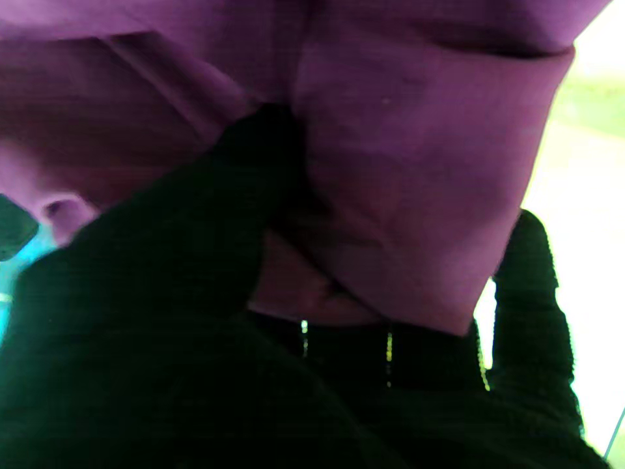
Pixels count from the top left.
**Question:** Taking depth into account, what's the distance between the spot at column 621, row 234 and the spot at column 185, row 243?
**Answer:** Approximately 48.8 cm.

**Question:** Taking depth into account, what's the distance between the spot at column 418, row 276 and the spot at column 600, row 307?
**Answer:** Approximately 44.2 cm.

**Question:** Taking depth into account, what's the distance between the spot at column 333, row 312 and the spot at column 197, row 239?
**Answer:** Approximately 5.1 cm.

**Question:** For this image, determine the depth of the spot at column 197, row 239.
**Answer:** Approximately 7.4 cm.

**Question:** What distance separates the spot at column 418, row 276 from the camera?
**Answer:** Approximately 10.1 cm.

